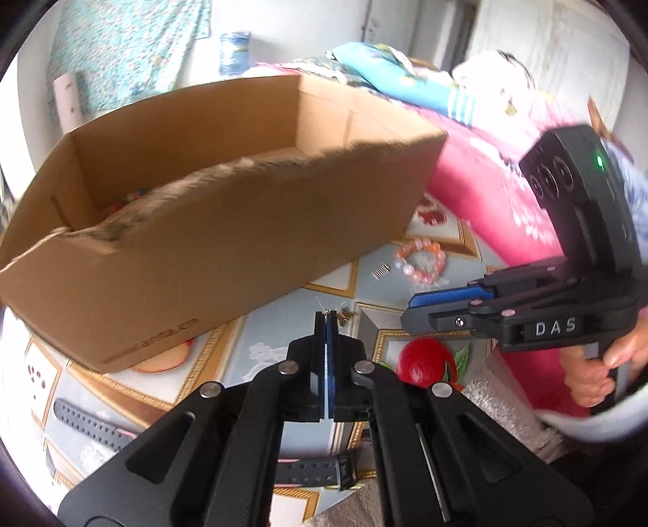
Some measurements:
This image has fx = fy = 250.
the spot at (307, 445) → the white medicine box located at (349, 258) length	not visible
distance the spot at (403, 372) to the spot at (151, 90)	2.18 metres
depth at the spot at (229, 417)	0.06 metres
